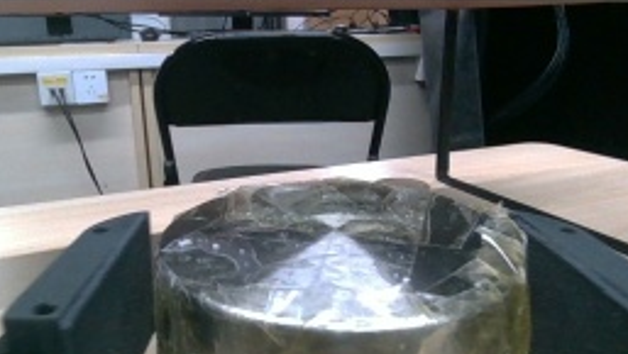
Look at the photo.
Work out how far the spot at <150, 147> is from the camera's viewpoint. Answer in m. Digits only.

1.448

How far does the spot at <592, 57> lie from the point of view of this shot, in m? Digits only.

1.375

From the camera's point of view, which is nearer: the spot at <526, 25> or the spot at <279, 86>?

spot at <279, 86>

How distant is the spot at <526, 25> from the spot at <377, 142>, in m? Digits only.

0.636

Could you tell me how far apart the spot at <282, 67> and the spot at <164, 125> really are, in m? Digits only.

0.251

